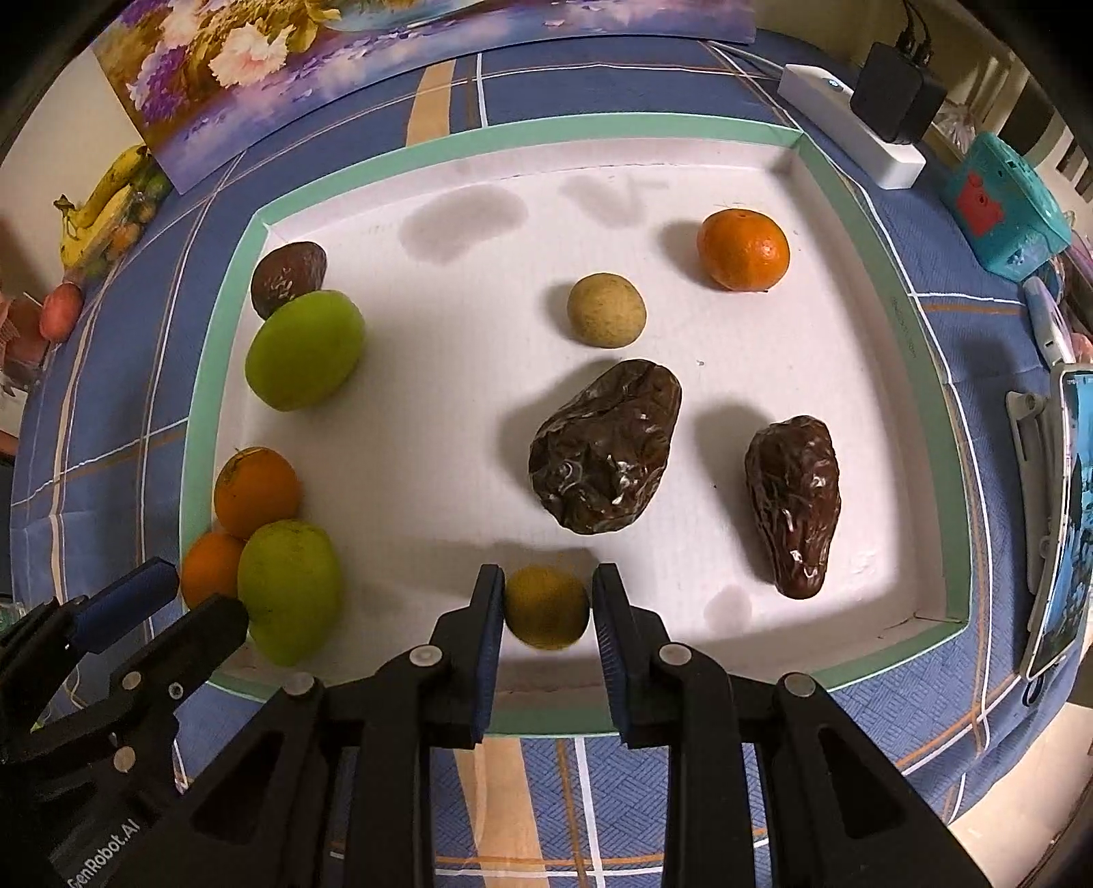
**Question:** If this photo were flipped vertically, top to bottom, would the green fruit at 309,346 be on the left or right side of the large wrinkled dark fruit at 598,460?
**Answer:** left

**Question:** To push the large wrinkled dark fruit at 598,460 toward the green fruit at 309,346, should I put my hand on the left or right side of the large wrinkled dark fruit at 598,460, as seen from the camera?
**Answer:** right

